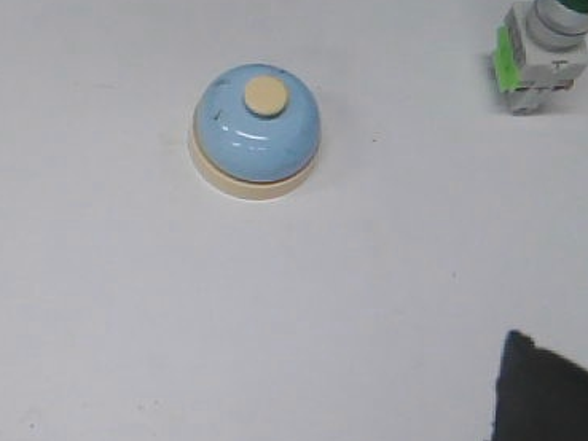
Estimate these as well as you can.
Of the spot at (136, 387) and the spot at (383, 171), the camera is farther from the spot at (383, 171).
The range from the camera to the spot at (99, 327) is 33.6 centimetres.
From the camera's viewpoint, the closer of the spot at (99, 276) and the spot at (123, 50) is the spot at (99, 276).
